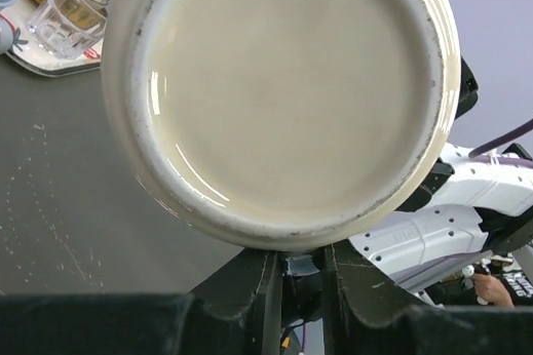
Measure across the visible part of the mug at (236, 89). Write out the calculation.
True size ≈ 9.7 cm
Opposite edges: (103, 89), (458, 89)
Apparent size = 458 - 103 = 355 px
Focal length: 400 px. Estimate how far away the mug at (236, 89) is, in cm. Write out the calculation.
Depth = focal length · true size / apparent size = 400 · 9.7 / 355 = 10.9 cm
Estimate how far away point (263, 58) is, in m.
0.11
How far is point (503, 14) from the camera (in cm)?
68.9
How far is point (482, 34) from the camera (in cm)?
70.6
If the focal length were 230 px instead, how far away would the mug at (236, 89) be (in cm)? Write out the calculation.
Depth = focal length · true size / apparent size = 230 · 9.7 / 355 = 6.3 cm
